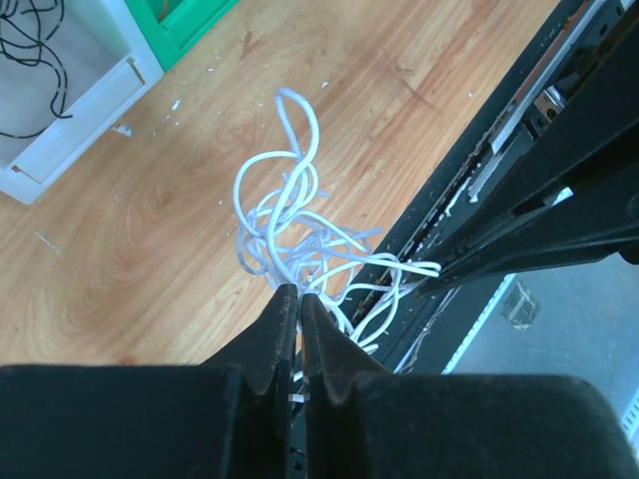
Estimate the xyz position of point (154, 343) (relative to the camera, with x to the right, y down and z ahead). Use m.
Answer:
(-0.128, 0.080, 0.325)

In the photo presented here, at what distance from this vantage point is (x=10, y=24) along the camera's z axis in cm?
25.6

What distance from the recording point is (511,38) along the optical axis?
0.457 m

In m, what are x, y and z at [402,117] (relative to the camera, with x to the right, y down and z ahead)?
(0.077, -0.114, 0.406)

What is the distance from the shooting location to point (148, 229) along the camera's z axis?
31.4cm

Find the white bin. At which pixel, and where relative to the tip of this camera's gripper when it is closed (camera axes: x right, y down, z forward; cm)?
[69, 139], offset (-14.2, -8.0, 10.1)

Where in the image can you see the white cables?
(293, 225)

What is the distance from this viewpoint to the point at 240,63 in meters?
0.332

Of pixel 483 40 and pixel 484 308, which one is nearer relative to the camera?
pixel 483 40

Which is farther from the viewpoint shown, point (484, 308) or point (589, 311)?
point (589, 311)

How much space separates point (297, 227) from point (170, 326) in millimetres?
131

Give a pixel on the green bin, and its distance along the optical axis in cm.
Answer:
(179, 20), 26.5 cm

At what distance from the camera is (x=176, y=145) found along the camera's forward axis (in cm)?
31.7

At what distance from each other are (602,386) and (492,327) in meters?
0.246

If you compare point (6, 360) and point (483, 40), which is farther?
point (483, 40)

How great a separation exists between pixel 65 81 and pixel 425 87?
0.304m

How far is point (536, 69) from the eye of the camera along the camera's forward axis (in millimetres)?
479

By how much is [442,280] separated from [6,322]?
0.286 metres

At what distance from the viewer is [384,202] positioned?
1.337 feet

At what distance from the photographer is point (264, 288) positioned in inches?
14.27
